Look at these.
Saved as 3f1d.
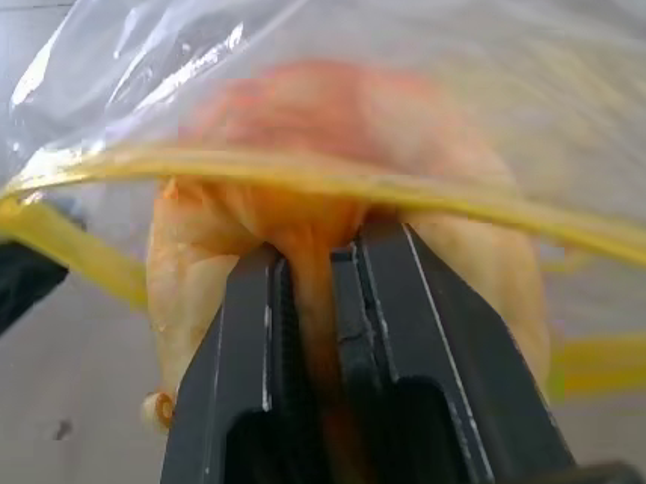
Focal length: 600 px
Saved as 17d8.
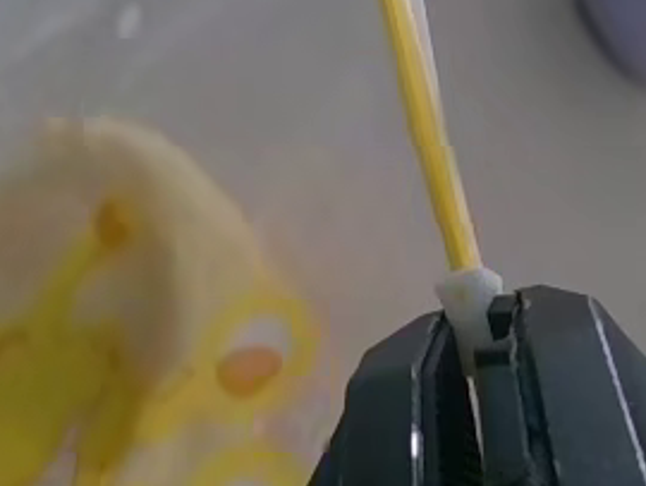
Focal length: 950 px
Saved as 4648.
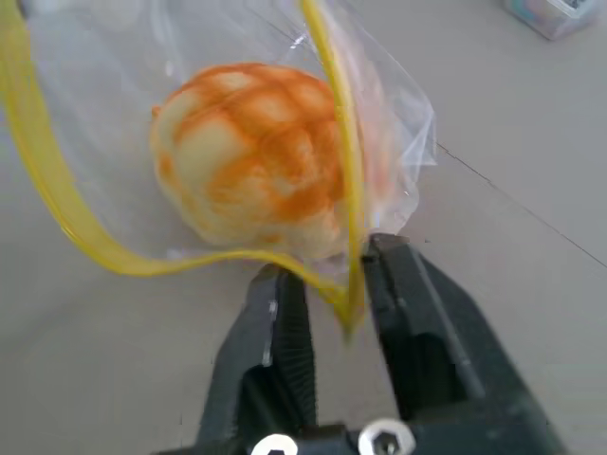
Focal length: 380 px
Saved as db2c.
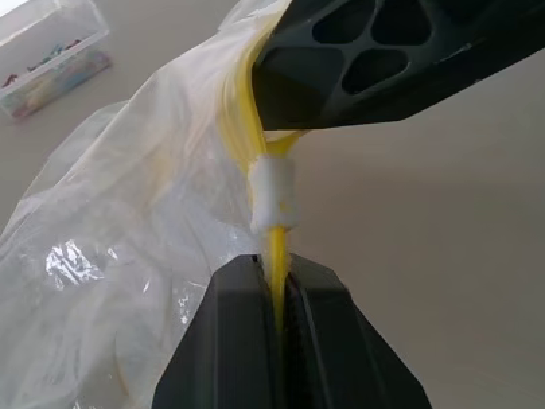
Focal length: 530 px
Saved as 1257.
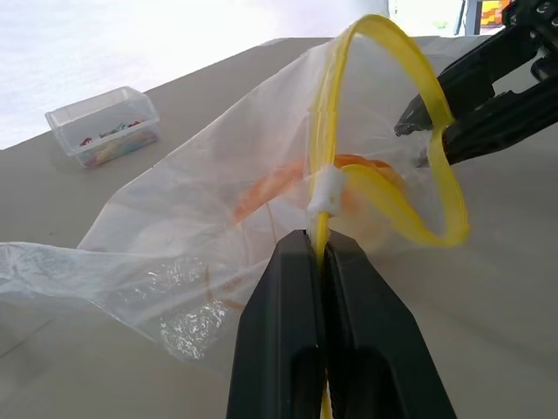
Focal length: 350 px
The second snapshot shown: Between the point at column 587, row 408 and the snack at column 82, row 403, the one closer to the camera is the point at column 587, row 408.
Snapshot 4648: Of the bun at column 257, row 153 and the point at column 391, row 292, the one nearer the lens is the point at column 391, row 292.
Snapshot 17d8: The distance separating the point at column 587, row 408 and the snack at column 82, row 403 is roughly 0.121 metres.
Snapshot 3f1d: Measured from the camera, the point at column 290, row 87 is 0.103 metres away.
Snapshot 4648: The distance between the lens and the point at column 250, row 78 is 0.116 metres.
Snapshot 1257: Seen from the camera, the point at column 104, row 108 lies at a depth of 0.466 metres.
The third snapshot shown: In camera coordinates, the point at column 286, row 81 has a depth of 0.117 metres.
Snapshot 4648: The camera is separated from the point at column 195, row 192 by 0.114 metres.
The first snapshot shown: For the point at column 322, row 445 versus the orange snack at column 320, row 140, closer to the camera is the point at column 322, row 445.
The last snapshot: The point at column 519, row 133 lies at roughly 0.154 metres from the camera.
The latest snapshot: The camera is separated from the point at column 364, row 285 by 0.069 metres.
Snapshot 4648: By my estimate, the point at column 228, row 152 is 0.104 metres from the camera.
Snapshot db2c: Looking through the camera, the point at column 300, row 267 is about 0.084 metres away.
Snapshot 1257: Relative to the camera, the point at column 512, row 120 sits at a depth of 0.152 metres.
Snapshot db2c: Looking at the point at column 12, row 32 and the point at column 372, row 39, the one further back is the point at column 12, row 32.
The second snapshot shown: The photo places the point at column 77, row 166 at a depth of 0.169 metres.
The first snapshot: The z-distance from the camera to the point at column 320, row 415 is 0.073 metres.
